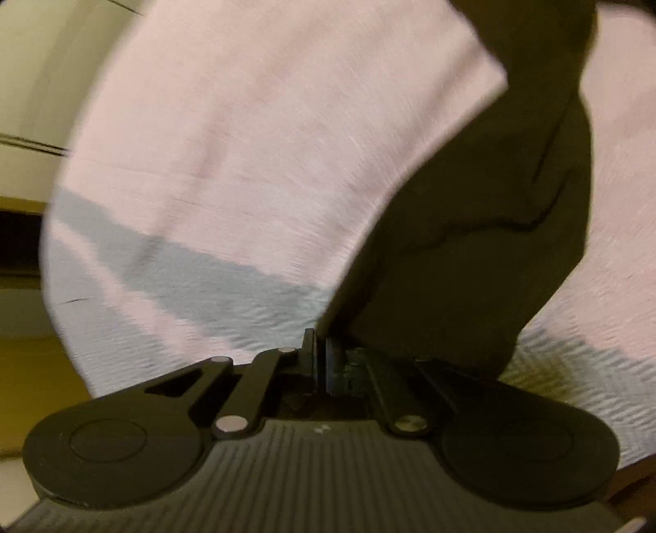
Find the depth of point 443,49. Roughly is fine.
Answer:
About 6 in.
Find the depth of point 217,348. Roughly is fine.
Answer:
About 9 in.
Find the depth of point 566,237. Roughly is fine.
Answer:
About 5 in.
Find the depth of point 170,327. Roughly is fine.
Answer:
About 10 in.
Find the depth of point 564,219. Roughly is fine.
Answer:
About 5 in.
